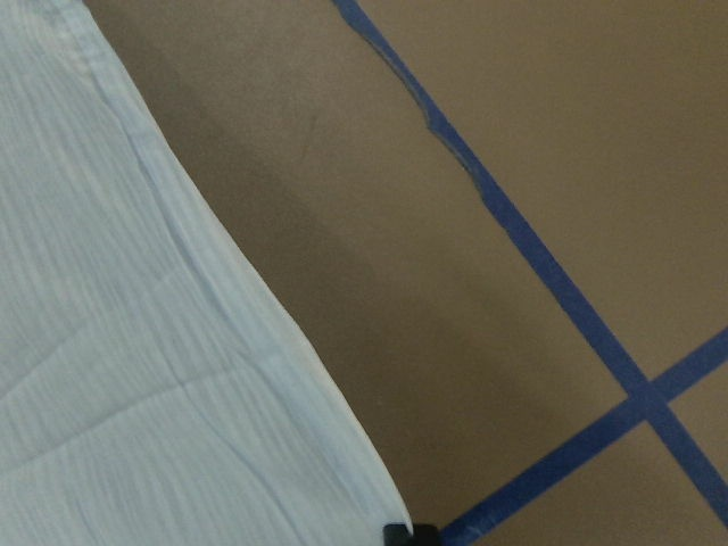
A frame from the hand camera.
The spot at pixel 585,430 is at a depth of 20.4cm.
The camera is separated from the spot at pixel 321,30 by 25.0cm.
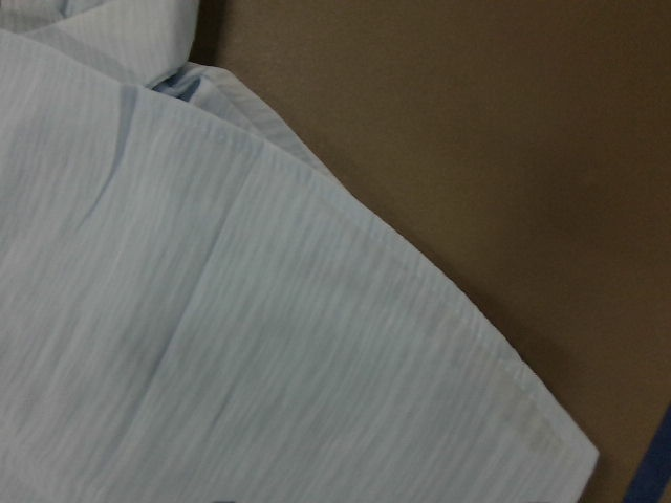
The spot at pixel 150,474 is at a depth of 19.2cm.
The camera is separated from the spot at pixel 611,442 by 16.7cm.
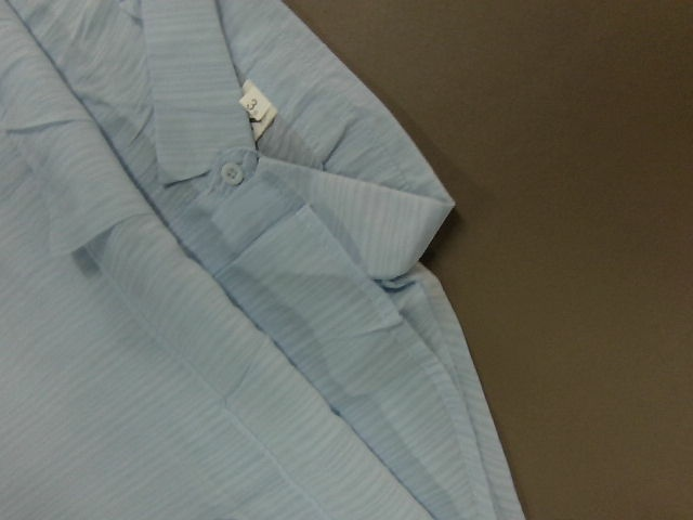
The spot at pixel 169,246 is at a depth of 28.5cm.
The camera is separated from the spot at pixel 14,311 by 31.3cm.
